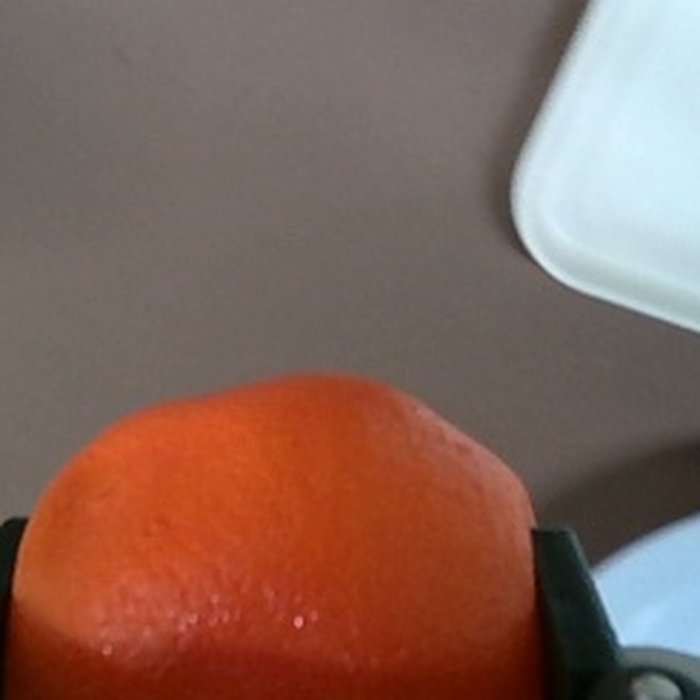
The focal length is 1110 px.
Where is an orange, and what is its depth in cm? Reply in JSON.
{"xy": [275, 630], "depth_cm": 12.0}
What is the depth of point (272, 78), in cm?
34.6
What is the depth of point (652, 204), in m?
0.352
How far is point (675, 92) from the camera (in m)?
0.340
